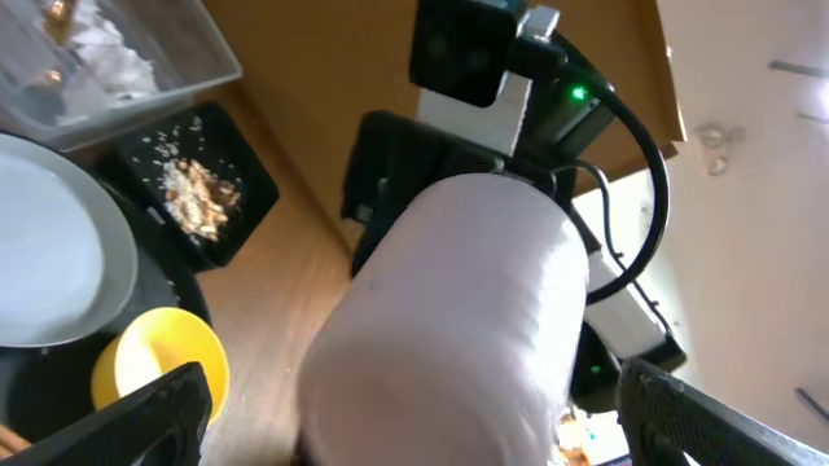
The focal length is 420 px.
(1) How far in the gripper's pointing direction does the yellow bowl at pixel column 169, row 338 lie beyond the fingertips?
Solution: 263 millimeters
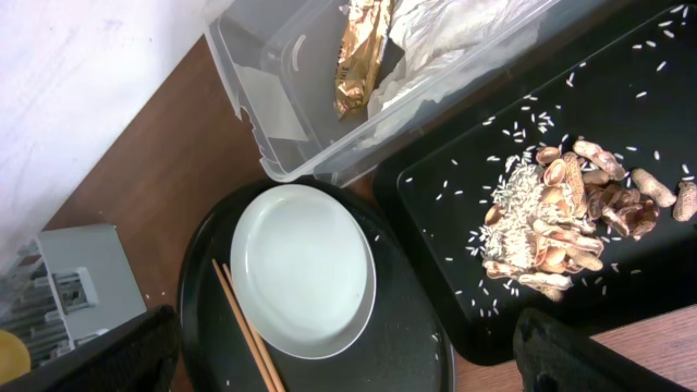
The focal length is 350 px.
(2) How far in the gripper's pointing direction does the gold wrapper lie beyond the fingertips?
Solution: 274 millimeters
